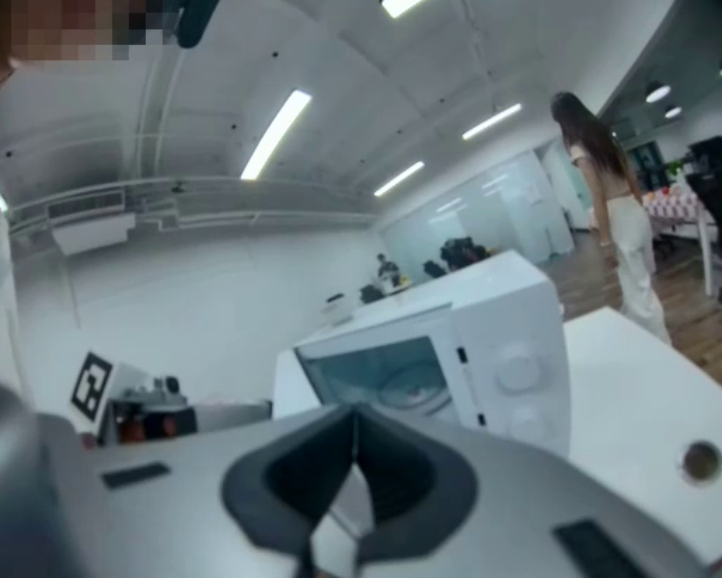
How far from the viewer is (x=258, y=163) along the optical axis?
204.1cm

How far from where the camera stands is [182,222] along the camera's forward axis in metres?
2.170

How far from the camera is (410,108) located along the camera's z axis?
3.264m

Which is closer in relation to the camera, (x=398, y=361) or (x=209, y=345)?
(x=398, y=361)

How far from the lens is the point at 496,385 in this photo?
184 millimetres

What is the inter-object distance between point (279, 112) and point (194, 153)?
1.661 metres

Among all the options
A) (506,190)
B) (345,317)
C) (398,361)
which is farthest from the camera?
(506,190)

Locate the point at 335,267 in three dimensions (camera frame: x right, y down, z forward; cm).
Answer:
(-54.1, -47.3, 452.0)

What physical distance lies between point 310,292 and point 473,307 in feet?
12.526

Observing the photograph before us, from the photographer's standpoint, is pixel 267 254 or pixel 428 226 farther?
pixel 428 226

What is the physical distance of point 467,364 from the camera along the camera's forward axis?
0.228 metres

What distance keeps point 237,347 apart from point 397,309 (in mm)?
3060

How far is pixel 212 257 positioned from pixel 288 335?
1.721 m

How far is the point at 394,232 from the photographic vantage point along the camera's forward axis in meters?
5.612

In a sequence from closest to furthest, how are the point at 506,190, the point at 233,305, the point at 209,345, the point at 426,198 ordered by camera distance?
the point at 209,345, the point at 233,305, the point at 506,190, the point at 426,198

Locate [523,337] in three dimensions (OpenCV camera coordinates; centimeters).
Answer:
(14.7, 4.2, 16.2)

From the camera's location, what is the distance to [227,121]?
79.43 inches

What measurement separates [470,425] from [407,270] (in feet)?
18.149

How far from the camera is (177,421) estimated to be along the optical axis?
0.357 ft

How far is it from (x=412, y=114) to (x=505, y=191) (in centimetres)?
247.1

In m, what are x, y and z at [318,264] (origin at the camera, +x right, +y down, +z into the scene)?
(-0.851, -0.505, 4.234)

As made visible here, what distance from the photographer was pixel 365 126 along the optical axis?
11.224ft

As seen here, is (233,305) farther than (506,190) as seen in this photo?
No
